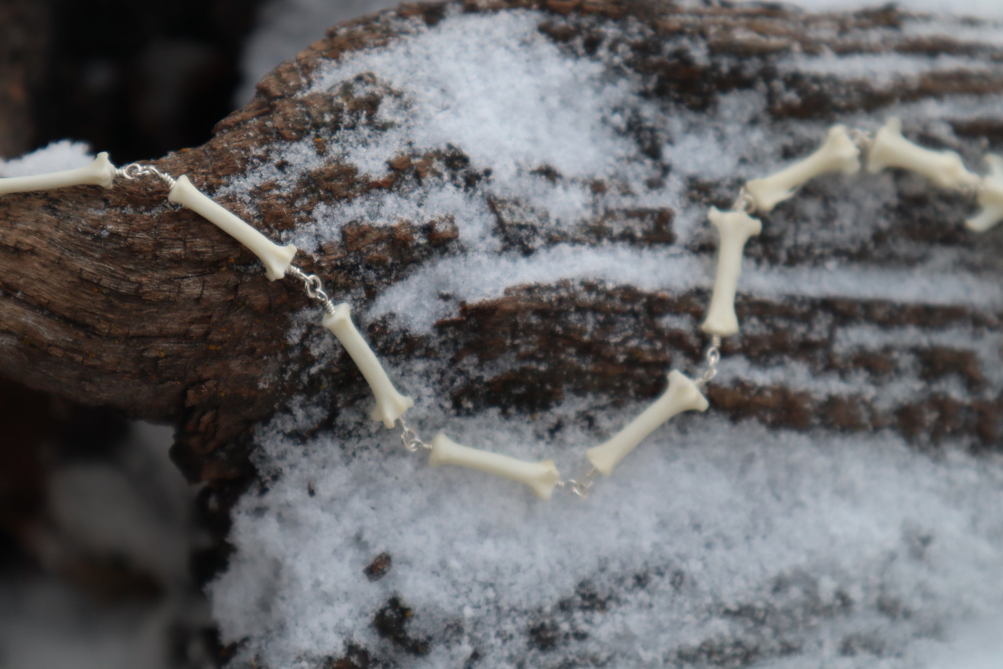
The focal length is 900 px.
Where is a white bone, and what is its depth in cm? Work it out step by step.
Position in the image: (496, 465)
Opposite edges: (432, 447), (557, 482)
Apparent span = √((557 - 432)² + (482 - 447)²) = 130 px
Physical span ≈ 2.1 cm
Distance from the camera = focal length × physical span / apparent span = 900 × 2.1 / 130 = 14.5 cm
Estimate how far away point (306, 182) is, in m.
0.143
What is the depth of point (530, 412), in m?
0.154
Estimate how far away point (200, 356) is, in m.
0.140
